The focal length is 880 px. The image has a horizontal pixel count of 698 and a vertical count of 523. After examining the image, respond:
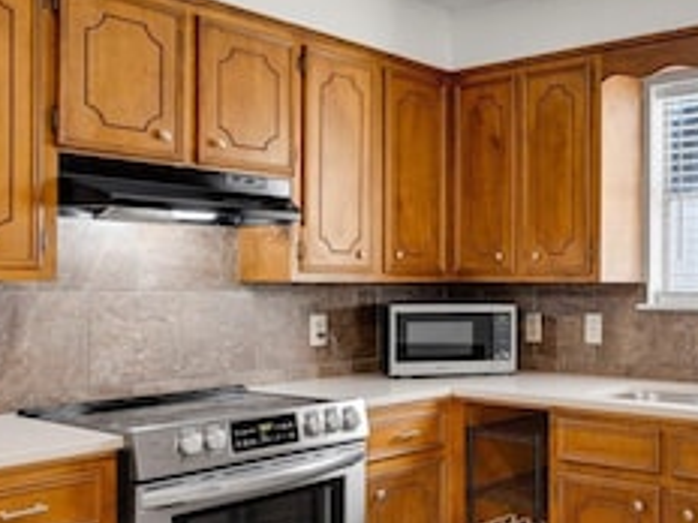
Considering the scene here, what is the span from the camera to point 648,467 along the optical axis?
2714 mm

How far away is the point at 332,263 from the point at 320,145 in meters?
0.45

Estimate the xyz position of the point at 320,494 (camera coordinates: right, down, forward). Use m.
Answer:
(-0.07, 0.75, 2.91)

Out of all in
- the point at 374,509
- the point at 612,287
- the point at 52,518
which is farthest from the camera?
the point at 612,287

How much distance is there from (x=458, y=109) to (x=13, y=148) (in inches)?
73.2

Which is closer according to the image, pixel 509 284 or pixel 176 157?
pixel 176 157

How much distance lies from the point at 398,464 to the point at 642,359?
1.13 m

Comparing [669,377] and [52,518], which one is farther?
[669,377]

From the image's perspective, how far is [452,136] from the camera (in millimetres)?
3975

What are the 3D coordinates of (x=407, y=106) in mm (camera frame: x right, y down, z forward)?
(275, -658, 3819)

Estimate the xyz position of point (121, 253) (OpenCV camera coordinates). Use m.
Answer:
(-0.72, -0.02, 3.27)

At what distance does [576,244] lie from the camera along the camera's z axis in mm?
3460

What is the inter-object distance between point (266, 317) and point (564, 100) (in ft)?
4.84

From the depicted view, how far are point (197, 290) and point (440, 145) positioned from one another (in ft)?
4.06

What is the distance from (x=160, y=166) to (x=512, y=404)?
4.66ft

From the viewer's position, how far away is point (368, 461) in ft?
10.1

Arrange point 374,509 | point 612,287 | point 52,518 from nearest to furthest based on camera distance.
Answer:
1. point 52,518
2. point 374,509
3. point 612,287

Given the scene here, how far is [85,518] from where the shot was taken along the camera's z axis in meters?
2.48

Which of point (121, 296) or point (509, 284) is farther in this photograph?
point (509, 284)

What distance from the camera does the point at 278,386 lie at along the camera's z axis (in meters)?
3.60

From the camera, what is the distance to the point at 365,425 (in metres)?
2.99

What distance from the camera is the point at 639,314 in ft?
11.5

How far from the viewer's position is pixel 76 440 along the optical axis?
8.22ft
